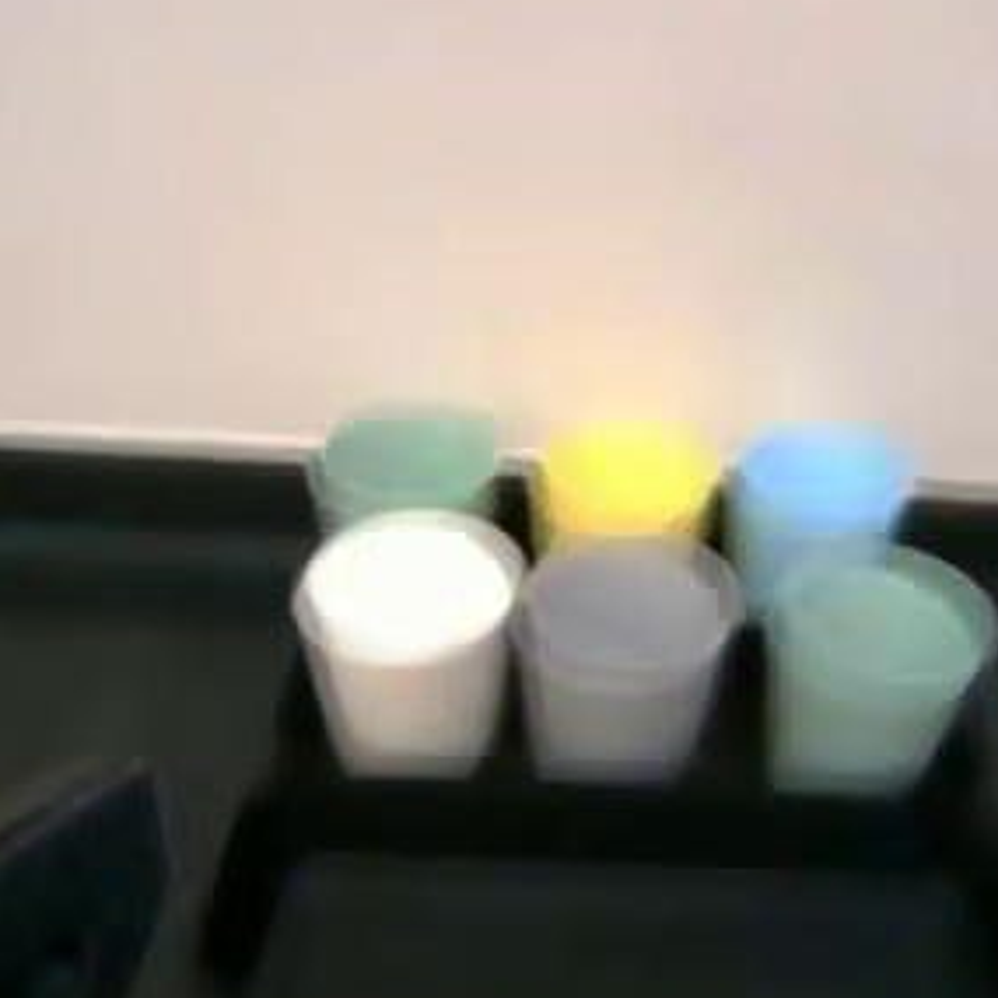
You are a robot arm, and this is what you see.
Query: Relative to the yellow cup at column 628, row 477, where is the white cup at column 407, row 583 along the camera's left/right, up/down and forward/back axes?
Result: left: 83 millimetres / down: 41 millimetres / back: 81 millimetres
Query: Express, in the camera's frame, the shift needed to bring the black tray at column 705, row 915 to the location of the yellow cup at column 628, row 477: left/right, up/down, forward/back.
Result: left: 30 millimetres / up: 163 millimetres / forward: 94 millimetres
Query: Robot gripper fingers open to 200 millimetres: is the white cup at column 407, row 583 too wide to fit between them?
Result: no
